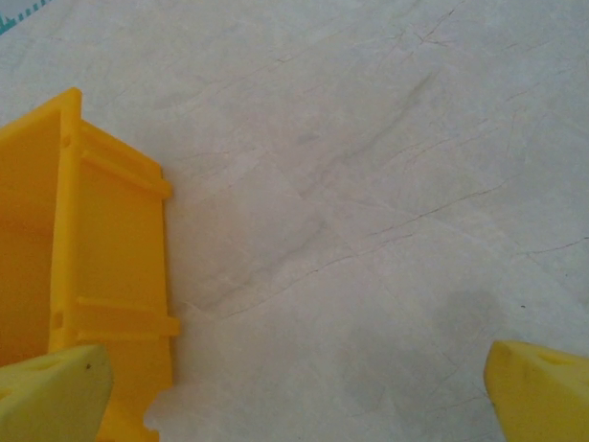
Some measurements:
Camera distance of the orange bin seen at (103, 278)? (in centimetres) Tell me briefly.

17.9 cm.

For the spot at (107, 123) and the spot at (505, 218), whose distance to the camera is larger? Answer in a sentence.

The spot at (107, 123) is further.

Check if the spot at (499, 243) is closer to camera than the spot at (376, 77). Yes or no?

Yes.

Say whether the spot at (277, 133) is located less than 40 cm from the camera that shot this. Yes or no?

Yes.

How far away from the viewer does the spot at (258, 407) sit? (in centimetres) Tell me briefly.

Maybe 19.7 cm.

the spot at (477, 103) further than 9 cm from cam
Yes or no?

Yes.

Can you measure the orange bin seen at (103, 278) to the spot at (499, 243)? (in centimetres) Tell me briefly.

Approximately 18.5 cm.

